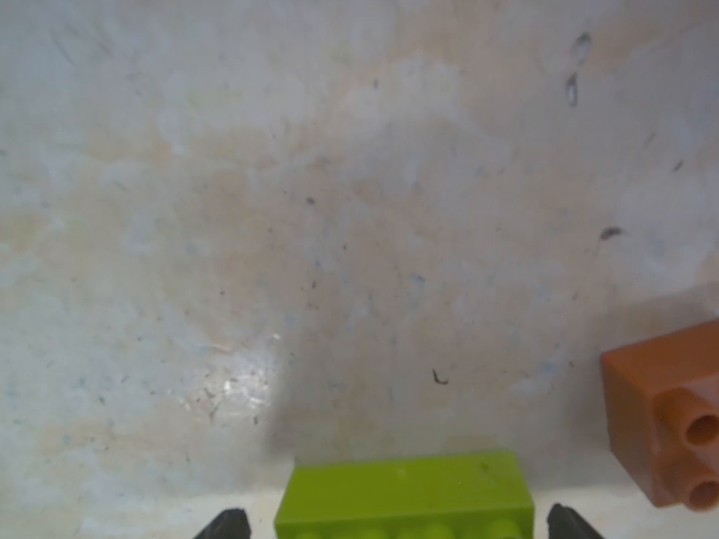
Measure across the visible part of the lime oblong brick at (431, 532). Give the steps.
Actual size ~ 6.2 cm
Opposite edges: (275, 532), (533, 532)
Size in pixels = 533 - 275 = 258 px
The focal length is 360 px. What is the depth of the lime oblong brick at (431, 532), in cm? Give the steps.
Depth = focal length * actual size / size in pixels = 360 * 6.2 / 258 = 8.7 cm
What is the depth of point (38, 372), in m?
0.094
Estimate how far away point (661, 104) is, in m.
0.073
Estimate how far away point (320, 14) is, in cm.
6.8
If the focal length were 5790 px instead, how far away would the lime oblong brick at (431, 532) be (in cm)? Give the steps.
Depth = focal length * actual size / size in pixels = 5790 * 6.2 / 258 = 139.1 cm
